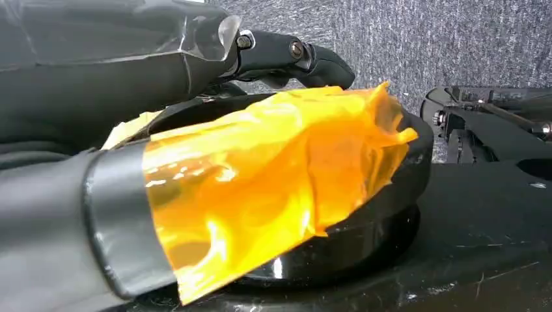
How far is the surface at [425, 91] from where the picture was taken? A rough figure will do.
42 cm
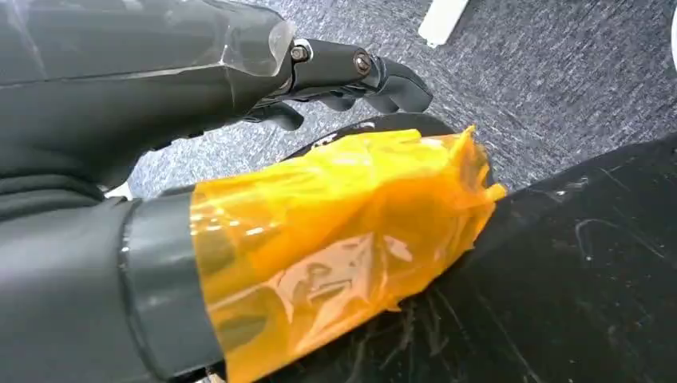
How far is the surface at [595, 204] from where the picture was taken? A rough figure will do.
9 cm
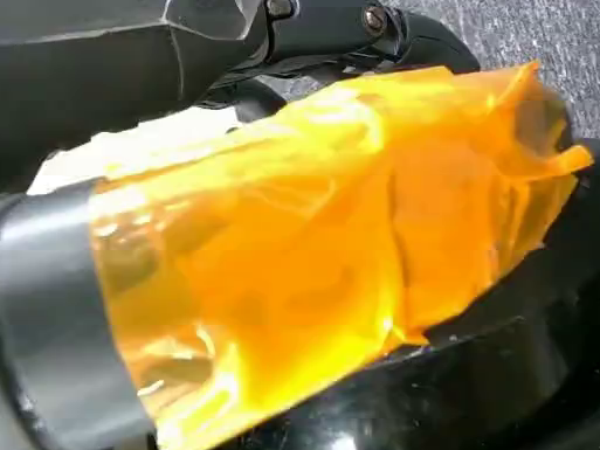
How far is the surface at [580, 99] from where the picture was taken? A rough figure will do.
41 cm
